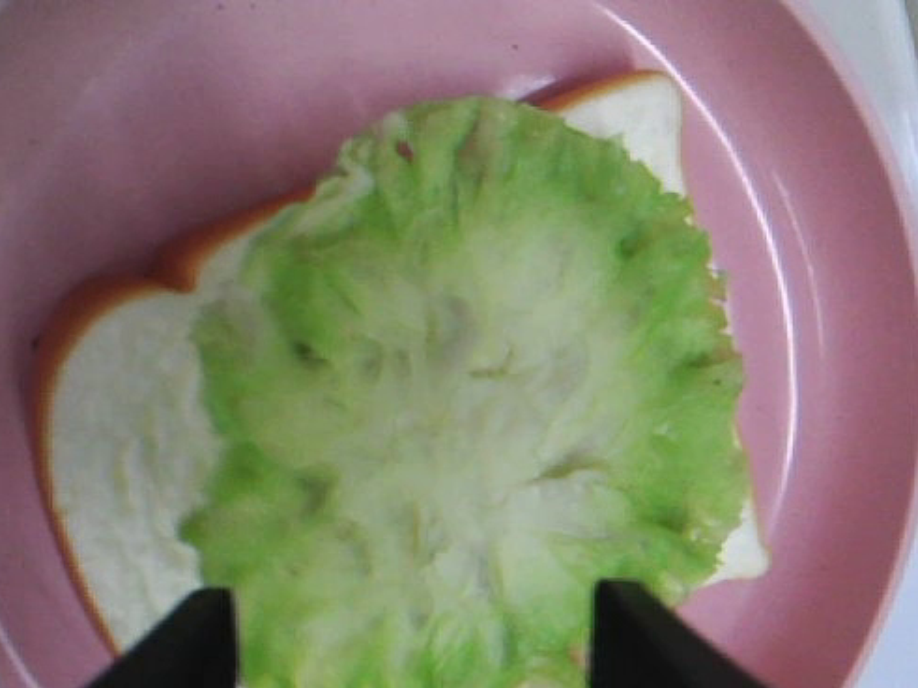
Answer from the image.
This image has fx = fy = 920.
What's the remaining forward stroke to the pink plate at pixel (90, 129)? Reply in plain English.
Approximately 5.6 cm.
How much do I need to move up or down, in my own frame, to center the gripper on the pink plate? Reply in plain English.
Offset is 6.1 cm up.
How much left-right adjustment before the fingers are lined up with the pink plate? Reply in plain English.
Roughly 5.1 cm left for the pink plate.
